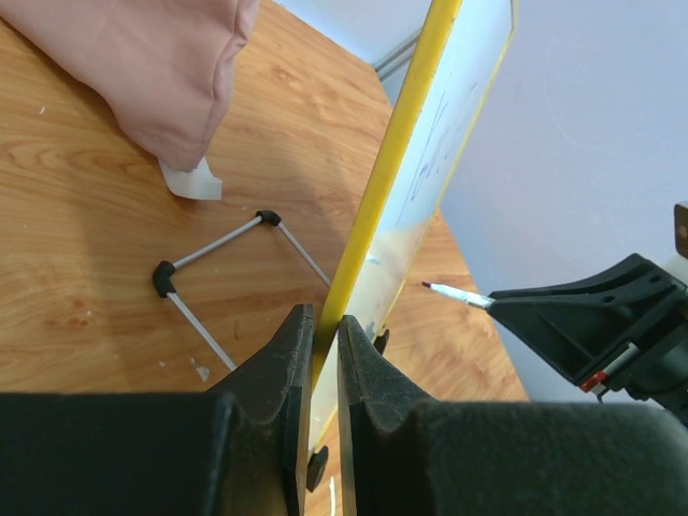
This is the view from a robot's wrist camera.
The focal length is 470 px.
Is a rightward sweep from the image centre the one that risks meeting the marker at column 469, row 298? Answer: Yes.
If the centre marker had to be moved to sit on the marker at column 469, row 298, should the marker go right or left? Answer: Right.
